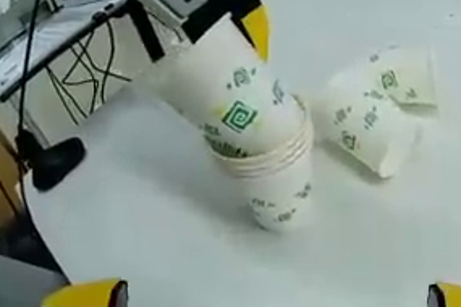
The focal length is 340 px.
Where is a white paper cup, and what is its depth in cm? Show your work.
Location: (358, 118)
Edge pixels: (326, 89), (406, 159)
Apparent size = sqrt((406 - 326)**2 + (159 - 89)**2) = 106 px
Actual size ~ 9.4 cm
Distance from the camera = focal length * actual size / apparent size = 340 * 9.4 / 106 = 30.2 cm
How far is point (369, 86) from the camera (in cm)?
29.6
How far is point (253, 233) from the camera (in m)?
0.279
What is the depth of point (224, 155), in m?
0.220
